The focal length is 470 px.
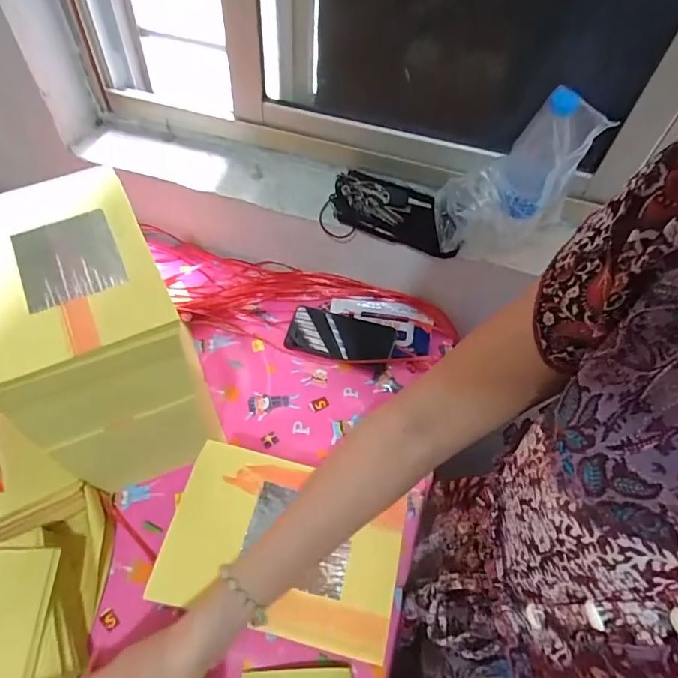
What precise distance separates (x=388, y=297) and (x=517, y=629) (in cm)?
54.2

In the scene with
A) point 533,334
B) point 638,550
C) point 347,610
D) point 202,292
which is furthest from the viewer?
point 202,292

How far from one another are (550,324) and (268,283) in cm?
58.7

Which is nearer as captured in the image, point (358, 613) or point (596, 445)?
point (596, 445)

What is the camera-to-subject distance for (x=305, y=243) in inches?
30.94

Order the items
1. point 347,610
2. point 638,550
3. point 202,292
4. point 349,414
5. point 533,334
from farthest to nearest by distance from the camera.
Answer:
1. point 202,292
2. point 349,414
3. point 347,610
4. point 533,334
5. point 638,550

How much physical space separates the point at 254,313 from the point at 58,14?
0.591 m

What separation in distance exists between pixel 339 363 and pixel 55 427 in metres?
0.396

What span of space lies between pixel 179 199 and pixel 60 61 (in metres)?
0.329

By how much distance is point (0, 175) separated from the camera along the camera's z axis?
936 millimetres

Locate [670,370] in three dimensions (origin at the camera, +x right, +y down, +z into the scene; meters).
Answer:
(0.139, 0.013, 0.201)

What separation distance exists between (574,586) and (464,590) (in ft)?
0.584

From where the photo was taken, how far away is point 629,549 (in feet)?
0.690

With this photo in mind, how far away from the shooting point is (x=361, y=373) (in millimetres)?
724

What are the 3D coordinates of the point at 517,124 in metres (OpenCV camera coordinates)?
(0.256, -0.308, 0.671)

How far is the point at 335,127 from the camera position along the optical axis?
2.404 ft

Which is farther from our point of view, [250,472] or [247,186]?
[247,186]

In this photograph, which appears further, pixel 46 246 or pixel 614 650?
pixel 46 246

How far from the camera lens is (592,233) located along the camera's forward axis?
259 millimetres

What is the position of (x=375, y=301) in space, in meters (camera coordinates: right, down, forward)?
(0.060, -0.062, 0.779)

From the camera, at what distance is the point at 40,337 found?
16.01 inches

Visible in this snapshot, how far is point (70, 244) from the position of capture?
47.2 cm

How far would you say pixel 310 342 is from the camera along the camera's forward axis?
88.13 inches
